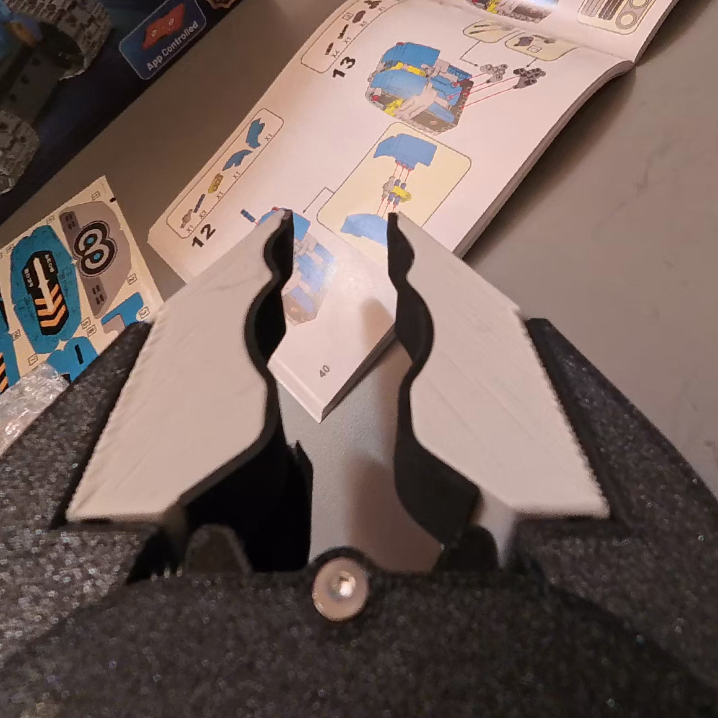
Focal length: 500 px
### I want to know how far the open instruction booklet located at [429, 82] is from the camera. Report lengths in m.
0.188

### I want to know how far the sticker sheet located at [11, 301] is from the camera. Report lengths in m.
0.238

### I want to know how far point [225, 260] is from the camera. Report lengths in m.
0.109

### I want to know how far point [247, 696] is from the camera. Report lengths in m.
0.051

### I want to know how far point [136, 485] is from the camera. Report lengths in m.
0.069

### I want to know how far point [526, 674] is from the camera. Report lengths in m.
0.053

